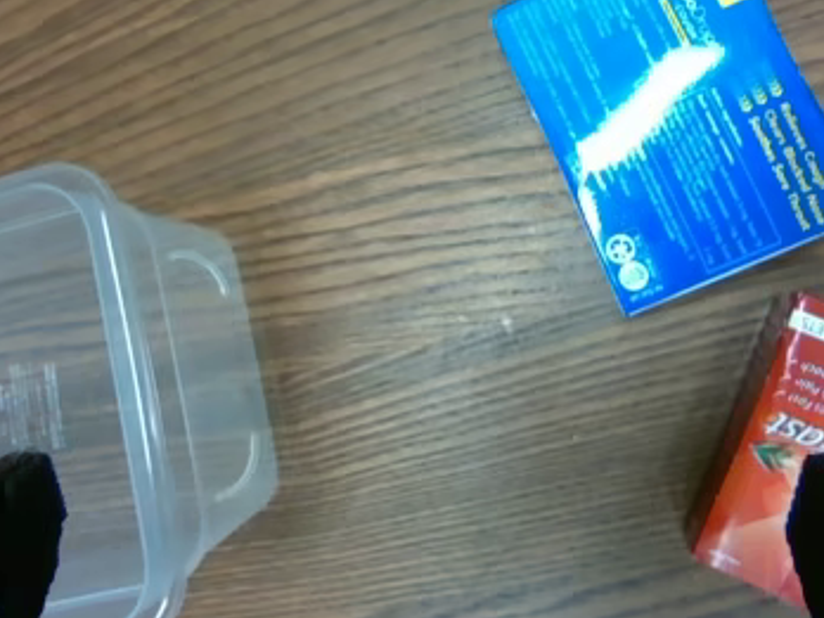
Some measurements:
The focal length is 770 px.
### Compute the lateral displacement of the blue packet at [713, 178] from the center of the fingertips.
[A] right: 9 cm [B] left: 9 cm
[A] right: 9 cm

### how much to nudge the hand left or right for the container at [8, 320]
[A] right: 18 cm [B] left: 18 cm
[B] left: 18 cm

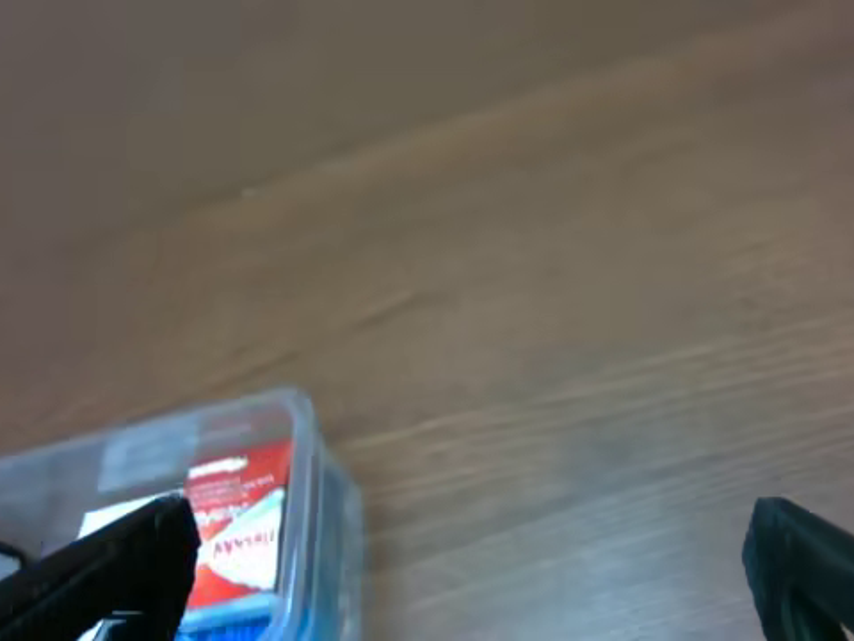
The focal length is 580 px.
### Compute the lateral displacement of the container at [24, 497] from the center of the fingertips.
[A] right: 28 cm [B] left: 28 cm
[B] left: 28 cm

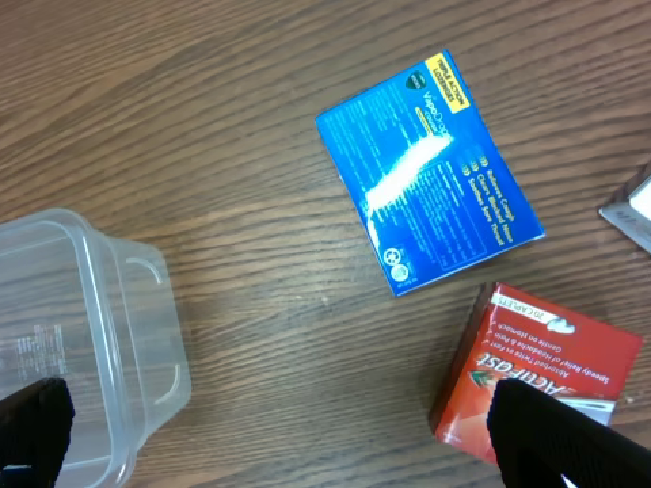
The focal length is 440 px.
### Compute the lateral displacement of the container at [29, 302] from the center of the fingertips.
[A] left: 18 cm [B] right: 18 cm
[A] left: 18 cm

